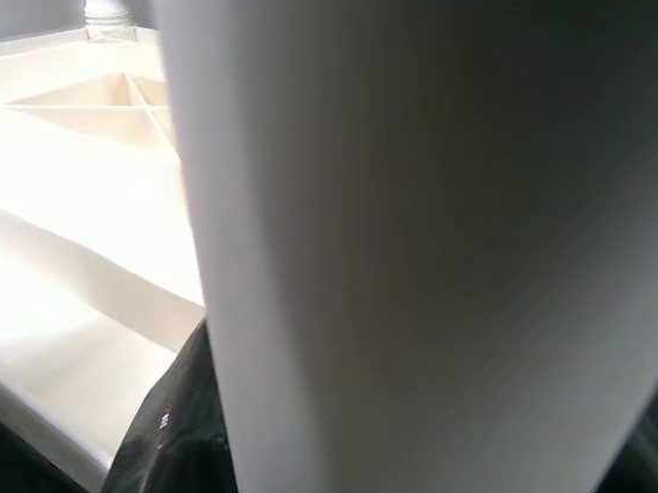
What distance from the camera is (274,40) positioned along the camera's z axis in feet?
0.157

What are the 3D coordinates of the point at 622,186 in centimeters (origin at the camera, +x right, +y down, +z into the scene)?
(3.1, -0.6, 5.0)

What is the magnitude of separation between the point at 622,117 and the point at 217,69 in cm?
4.1

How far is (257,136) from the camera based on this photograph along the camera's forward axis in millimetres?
53

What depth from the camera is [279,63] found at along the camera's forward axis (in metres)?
0.049

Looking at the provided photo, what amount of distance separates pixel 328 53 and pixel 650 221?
0.040 metres

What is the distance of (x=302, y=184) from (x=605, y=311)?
0.127ft

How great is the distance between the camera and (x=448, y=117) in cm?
4.6

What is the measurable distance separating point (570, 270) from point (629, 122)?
0.016 meters

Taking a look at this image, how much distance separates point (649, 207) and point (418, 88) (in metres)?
0.029

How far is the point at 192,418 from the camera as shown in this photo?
0.059 metres

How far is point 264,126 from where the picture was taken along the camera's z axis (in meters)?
0.052

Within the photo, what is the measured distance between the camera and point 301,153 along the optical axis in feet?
0.168

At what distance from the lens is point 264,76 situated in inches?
1.96

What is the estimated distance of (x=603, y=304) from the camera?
0.183 ft

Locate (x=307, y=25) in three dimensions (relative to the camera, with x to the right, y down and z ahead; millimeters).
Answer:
(-2, -22, 46)

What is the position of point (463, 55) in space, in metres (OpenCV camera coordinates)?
(0.012, -0.018, 0.044)
